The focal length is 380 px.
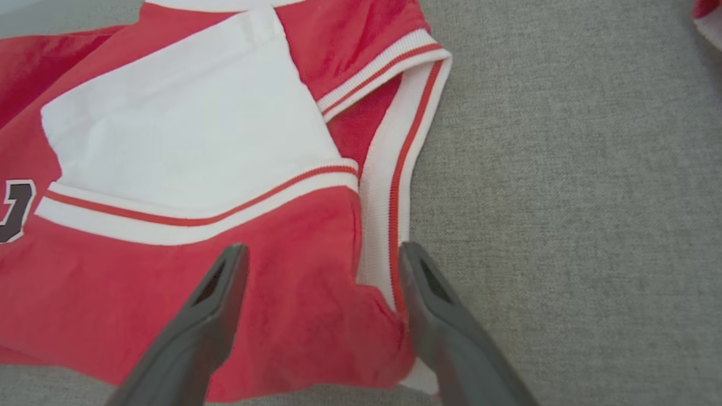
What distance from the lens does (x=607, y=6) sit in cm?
17.1

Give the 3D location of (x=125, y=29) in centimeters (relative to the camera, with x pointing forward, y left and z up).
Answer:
(20.2, 13.1, 9.7)

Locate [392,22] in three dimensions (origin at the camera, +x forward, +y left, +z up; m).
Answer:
(0.165, -0.013, 0.077)

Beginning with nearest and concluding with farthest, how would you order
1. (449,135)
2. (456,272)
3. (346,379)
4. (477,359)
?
(477,359) → (346,379) → (456,272) → (449,135)

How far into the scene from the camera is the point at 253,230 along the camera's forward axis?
0.441 feet

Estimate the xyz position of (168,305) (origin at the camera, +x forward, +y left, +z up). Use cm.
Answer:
(13.4, 7.1, -3.8)

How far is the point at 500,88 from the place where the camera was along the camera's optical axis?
16.0cm

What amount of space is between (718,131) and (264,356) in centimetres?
17.4

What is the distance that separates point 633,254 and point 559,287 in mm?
26

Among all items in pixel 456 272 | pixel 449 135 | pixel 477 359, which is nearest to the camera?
pixel 477 359

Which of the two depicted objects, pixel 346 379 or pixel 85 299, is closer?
pixel 346 379

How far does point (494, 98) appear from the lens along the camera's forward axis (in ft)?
0.521

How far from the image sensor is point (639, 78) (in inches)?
6.02

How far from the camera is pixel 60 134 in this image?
0.174m

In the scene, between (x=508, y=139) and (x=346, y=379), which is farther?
(x=508, y=139)

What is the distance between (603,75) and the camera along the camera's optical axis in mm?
155

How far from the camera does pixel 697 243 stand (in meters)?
0.124

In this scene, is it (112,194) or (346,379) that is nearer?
(346,379)

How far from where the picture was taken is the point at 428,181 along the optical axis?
149mm

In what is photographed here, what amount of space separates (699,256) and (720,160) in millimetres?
37

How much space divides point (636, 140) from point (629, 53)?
43 millimetres

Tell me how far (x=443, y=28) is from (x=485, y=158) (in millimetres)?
72

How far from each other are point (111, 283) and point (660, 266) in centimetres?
19.5
